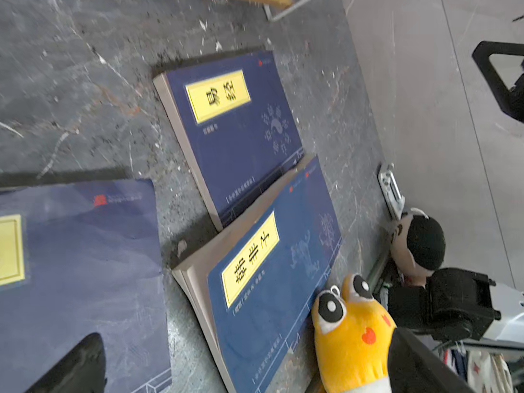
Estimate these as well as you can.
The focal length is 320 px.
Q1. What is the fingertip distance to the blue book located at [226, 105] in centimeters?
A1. around 24.5 cm

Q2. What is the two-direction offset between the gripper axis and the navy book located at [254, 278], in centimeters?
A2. 0.7 cm right and 11.6 cm down

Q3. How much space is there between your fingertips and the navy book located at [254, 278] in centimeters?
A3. around 18.8 cm

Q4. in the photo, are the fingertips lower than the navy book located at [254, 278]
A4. yes

